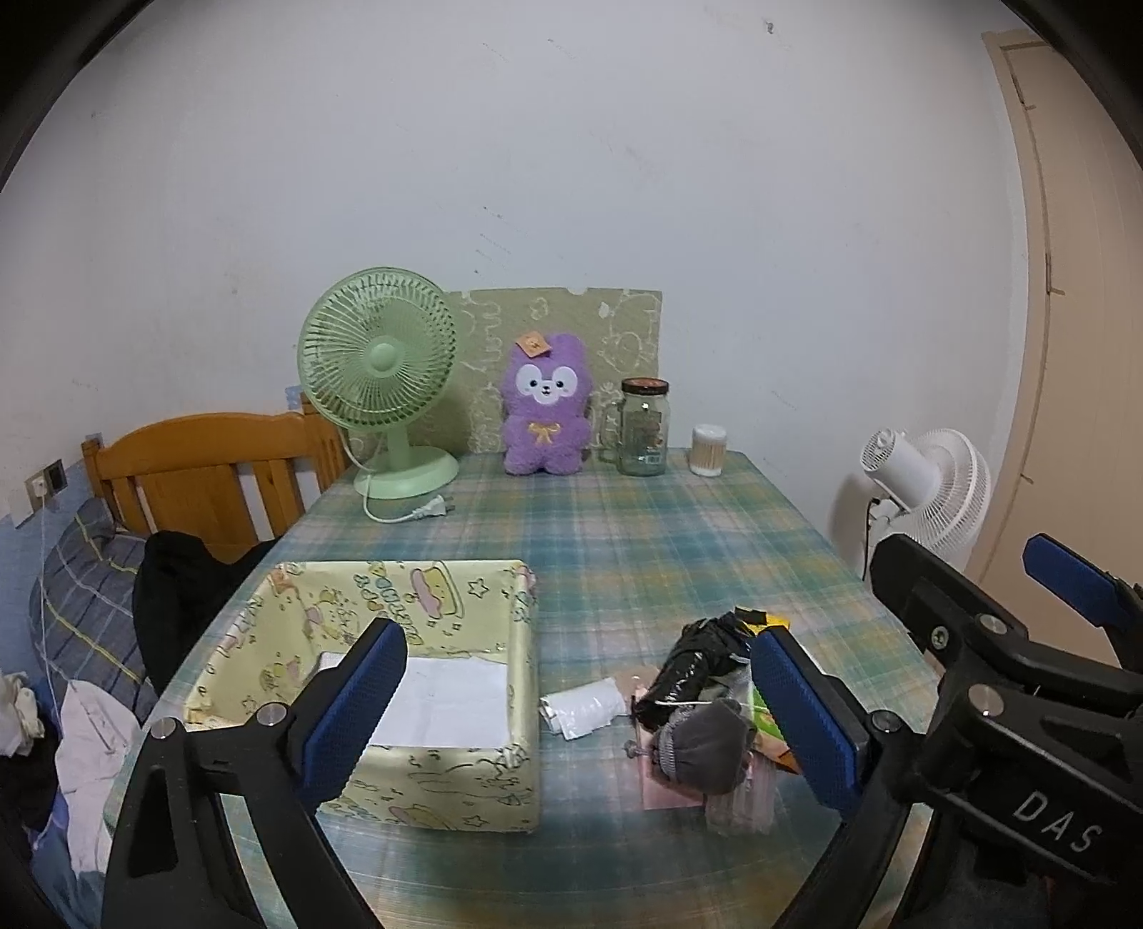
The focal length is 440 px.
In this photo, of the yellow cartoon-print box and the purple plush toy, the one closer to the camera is the yellow cartoon-print box.
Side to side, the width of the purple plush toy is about 0.123 meters.
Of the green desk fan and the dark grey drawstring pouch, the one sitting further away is the green desk fan.
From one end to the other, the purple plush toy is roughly 0.182 meters.
